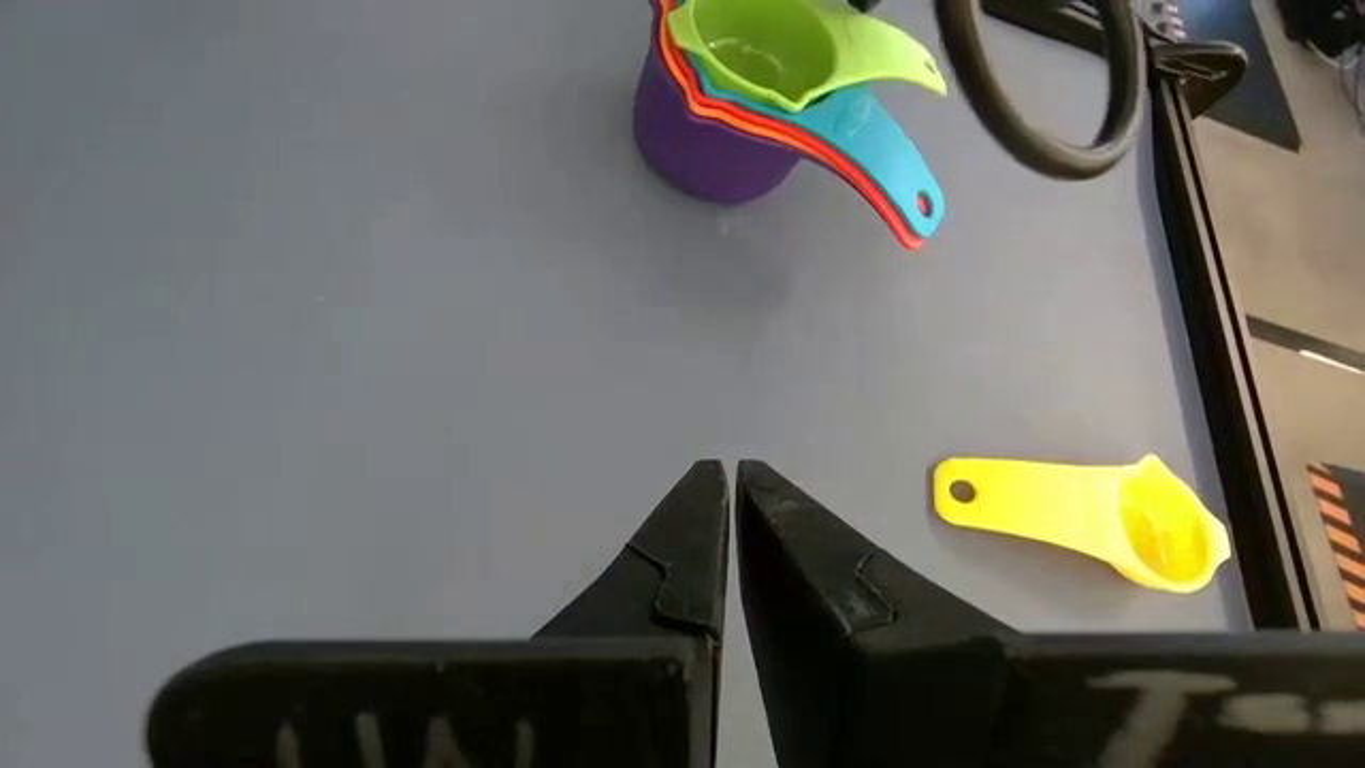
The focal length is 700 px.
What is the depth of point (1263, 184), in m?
2.081
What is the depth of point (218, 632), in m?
0.198
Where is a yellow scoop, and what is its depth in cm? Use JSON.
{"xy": [1120, 513], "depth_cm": 29.6}
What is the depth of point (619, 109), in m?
0.321
